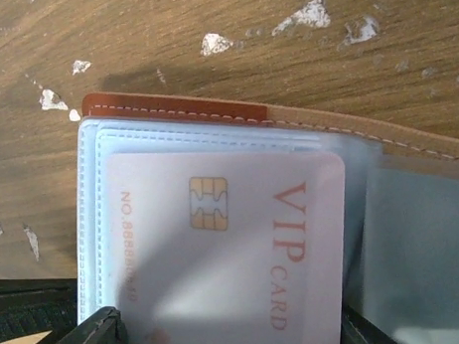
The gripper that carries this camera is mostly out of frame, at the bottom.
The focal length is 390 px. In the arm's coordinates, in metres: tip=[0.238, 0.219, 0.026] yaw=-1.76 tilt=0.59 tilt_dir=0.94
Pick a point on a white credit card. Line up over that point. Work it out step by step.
White credit card: at (224, 258)
Going straight down, the gripper lands at: (224, 328)
Offset right in the picture ≈ 0.003 m
Offset up in the picture ≈ 0.021 m
Picture right, in the arm's axes = (cos(yaw), sin(yaw)) = (cos(-1.76), sin(-1.76)) = (-0.188, -0.982)
Picture up, in the arm's axes = (-sin(yaw), cos(yaw)) = (0.982, -0.188)
Move = offset right × picture right + offset up × picture up = 0.003 × (-0.188, -0.982) + 0.021 × (0.982, -0.188) = (0.020, -0.007) m
Goal = tip + move = (0.238, 0.219) + (0.020, -0.007) = (0.258, 0.212) m
Length of the move = √(0.020² + (-0.007)²) = 0.021 m
Already lined up (within 0.02 m)? 0.021 ≥ 0.02, so no
